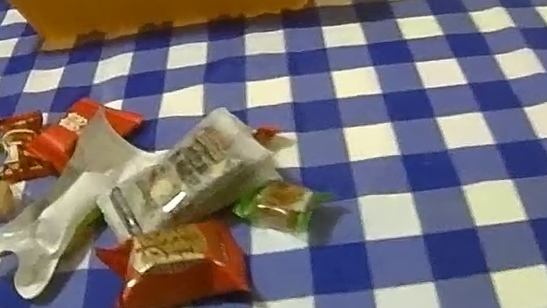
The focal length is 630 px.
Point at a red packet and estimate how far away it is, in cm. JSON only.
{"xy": [181, 264], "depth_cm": 26.5}
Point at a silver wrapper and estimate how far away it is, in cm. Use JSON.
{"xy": [55, 226], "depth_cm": 31.0}
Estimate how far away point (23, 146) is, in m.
0.371
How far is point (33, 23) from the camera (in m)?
0.472
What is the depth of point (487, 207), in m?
0.290
